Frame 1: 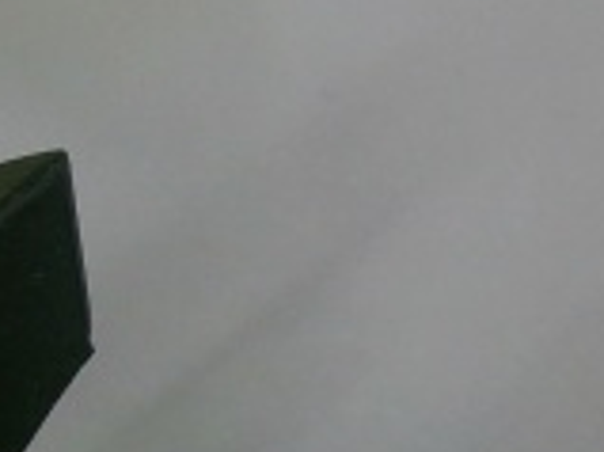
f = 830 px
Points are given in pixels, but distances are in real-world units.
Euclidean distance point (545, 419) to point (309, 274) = 2 inches
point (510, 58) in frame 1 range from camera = 8 inches
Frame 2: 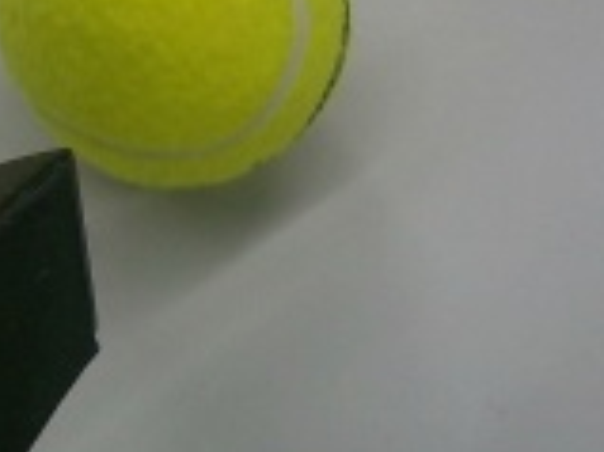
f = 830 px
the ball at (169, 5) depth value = 5 inches
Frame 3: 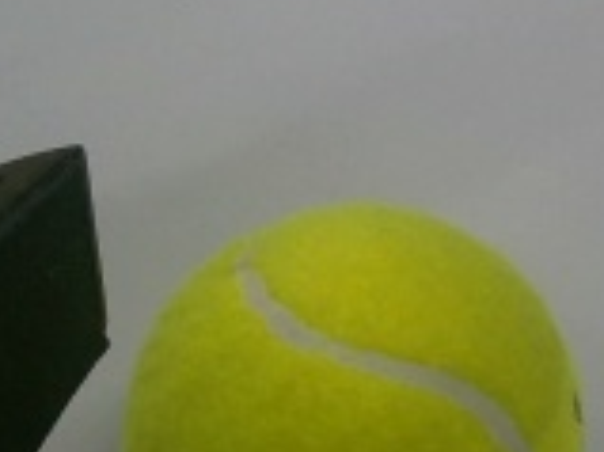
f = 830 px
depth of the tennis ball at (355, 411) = 4 inches
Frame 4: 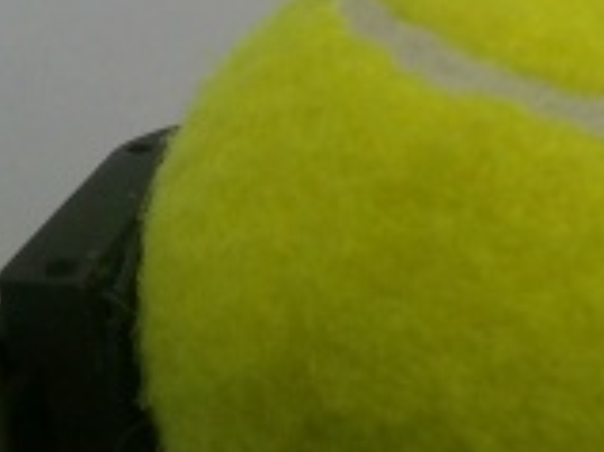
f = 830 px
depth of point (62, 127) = 8 inches
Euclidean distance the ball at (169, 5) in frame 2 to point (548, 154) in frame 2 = 5 inches
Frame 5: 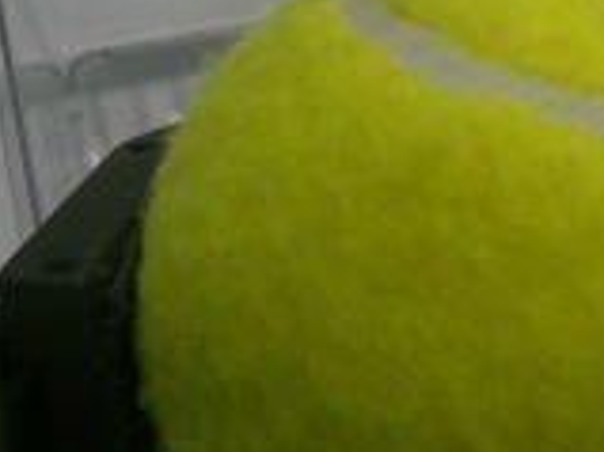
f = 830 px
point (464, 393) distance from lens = 2 inches
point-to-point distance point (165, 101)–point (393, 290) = 7 inches
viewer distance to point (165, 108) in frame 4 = 8 inches
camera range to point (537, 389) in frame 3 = 4 inches
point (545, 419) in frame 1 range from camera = 7 inches
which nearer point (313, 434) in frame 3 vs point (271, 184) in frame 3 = point (313, 434) in frame 3
